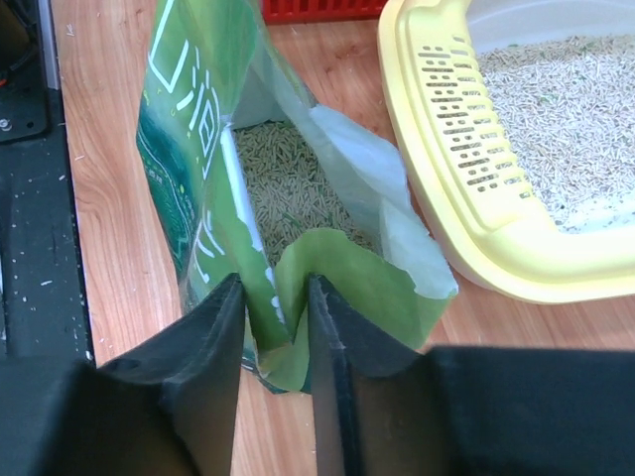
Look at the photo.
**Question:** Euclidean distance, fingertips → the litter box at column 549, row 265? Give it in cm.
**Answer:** roughly 20.4 cm

